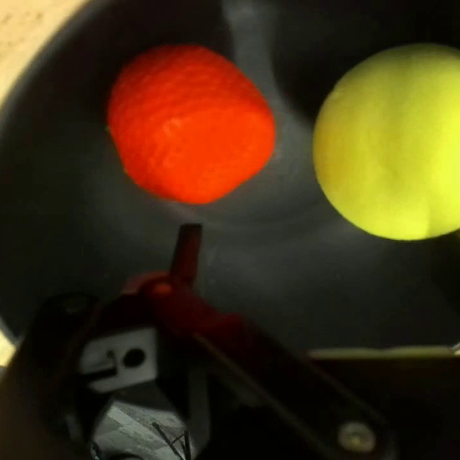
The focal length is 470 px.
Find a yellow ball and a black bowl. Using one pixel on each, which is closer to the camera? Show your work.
Yellow ball: at (416, 141), depth ≈ 12.1 cm
Black bowl: at (331, 285), depth ≈ 20.4 cm
Comparison: 12.1 < 20.4
Closer to the camera: yellow ball
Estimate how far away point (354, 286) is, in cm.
20.3
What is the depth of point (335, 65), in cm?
15.7
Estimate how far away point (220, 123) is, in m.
0.116
